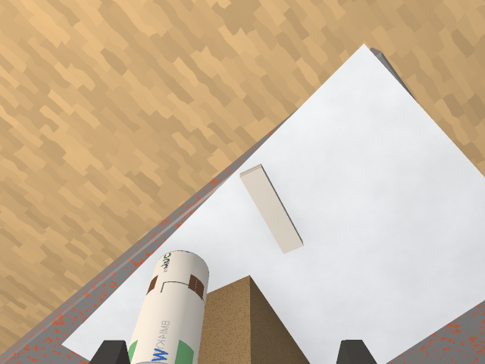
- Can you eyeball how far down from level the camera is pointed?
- 64 deg
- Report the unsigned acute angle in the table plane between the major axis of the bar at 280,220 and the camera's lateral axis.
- 63 deg
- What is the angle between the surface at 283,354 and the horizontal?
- 90 deg
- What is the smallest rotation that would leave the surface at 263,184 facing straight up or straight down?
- 0 deg
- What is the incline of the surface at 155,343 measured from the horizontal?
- 90 deg
